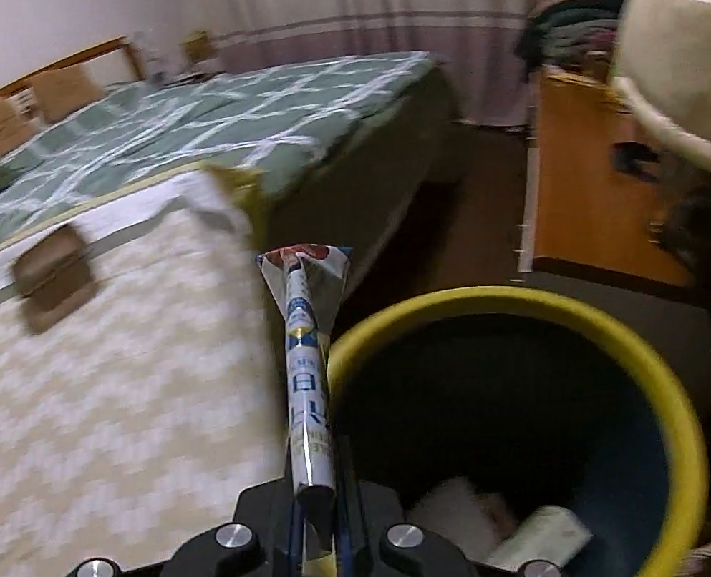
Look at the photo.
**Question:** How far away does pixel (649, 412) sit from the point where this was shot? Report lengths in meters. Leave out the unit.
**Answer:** 0.225

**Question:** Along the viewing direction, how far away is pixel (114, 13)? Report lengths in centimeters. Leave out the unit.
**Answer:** 232.7

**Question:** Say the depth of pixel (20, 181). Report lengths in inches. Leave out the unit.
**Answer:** 55.1

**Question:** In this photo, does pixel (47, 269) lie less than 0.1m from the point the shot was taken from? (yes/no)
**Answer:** No.

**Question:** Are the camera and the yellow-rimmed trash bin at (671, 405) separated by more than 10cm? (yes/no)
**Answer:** Yes.

